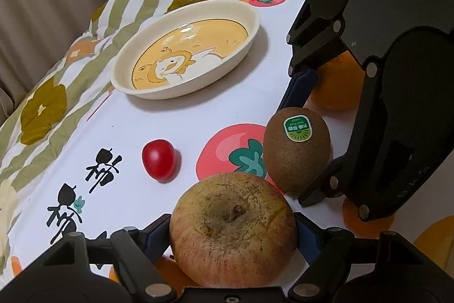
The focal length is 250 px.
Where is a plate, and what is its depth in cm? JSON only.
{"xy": [253, 18], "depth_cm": 26.3}
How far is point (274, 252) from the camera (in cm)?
10.9
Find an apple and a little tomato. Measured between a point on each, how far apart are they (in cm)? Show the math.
Apple: pixel (233, 230), depth ≈ 11.3 cm
Little tomato: pixel (159, 159), depth ≈ 20.4 cm
Difference in the image plane ≈ 7.0 cm
Depth difference = 20.4 − 11.3 = 9.1 cm
Distance = √(difference in the image plane² + depth difference²) = √(7.0² + 9.1²) = 11.5 cm
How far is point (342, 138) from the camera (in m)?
0.191
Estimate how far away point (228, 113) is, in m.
0.236
